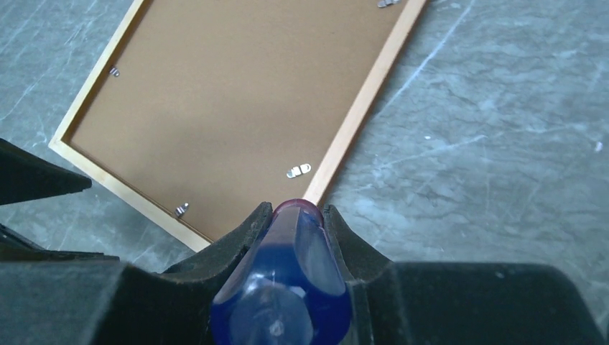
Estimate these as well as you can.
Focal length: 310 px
Prompt: how far is the point at 42,113 from the point at 387,251 in real life
Roughly is fine. Spell it out.
Response: Forty-eight centimetres

Prompt: From where the camera sits, does the point at 585,106 lie nearer than the point at 42,113? (Y/N)
Response: Y

Prompt: Depth reading at the point at 387,251? Roughly is fine. Spell it out.
Response: Twenty-seven centimetres

Prompt: Tell me how far into the scene the point at 96,47 sits, measured from the camera. Roughly is fine. Spell it out.
Response: Forty-two centimetres

Prompt: Who is nearer to the camera, the point at 420,221 or the point at 27,146?
Response: The point at 420,221

Prompt: The point at 495,156 — depth? Roughly is fine. Spell it out.
Response: Twenty-six centimetres

